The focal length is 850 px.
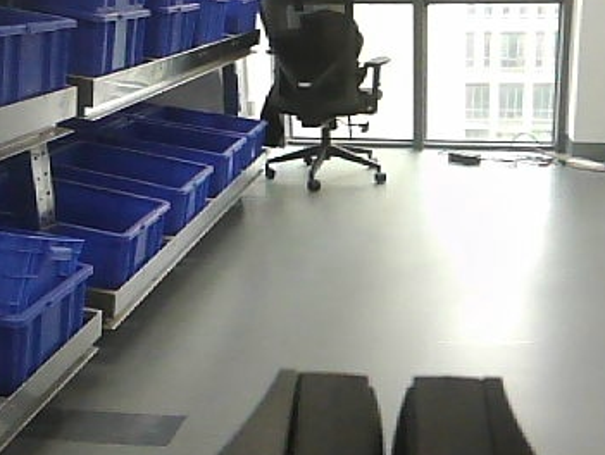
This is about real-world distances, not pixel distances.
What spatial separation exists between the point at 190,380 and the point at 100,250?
38.7 centimetres

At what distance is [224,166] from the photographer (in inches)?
120.03

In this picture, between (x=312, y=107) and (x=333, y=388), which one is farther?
(x=312, y=107)

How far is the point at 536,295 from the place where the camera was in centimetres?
260.1

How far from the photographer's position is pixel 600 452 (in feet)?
5.740

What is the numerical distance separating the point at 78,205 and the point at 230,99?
1.441 metres

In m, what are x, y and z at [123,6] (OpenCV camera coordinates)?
(-0.429, -0.534, 2.115)

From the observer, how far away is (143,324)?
248.8cm

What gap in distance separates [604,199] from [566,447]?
6.841 ft

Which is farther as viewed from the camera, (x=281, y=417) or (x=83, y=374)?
(x=83, y=374)

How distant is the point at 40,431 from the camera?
6.351 feet

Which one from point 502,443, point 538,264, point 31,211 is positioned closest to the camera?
point 502,443

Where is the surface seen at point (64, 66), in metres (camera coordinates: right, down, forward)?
(-0.493, -0.336, 1.837)

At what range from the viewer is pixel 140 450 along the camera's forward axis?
184.4 cm

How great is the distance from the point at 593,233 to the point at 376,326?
3.924 feet

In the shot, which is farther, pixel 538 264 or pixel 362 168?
pixel 362 168

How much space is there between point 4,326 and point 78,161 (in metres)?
1.351

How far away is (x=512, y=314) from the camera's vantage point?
96.72 inches

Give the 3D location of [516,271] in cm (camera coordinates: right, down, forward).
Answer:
(71.5, 14.7, 281.5)

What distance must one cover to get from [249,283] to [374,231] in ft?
2.243

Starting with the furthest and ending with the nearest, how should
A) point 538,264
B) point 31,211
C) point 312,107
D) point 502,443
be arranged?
point 312,107 → point 538,264 → point 31,211 → point 502,443

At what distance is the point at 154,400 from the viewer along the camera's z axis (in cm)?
205.0

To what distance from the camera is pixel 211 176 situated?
3012mm
